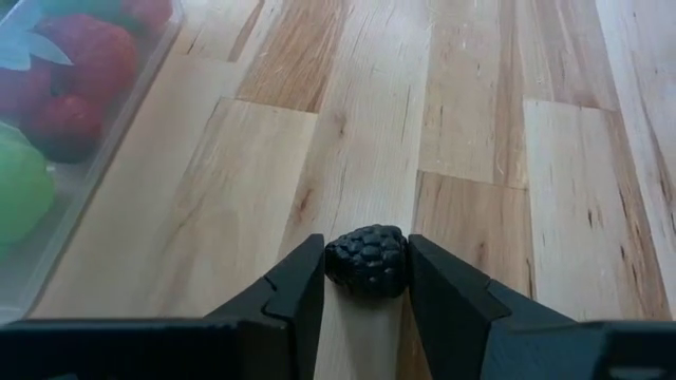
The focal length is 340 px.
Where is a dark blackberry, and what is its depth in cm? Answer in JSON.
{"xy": [368, 262], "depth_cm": 10.0}
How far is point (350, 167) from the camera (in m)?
0.134
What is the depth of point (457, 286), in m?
0.071
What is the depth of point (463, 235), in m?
0.122
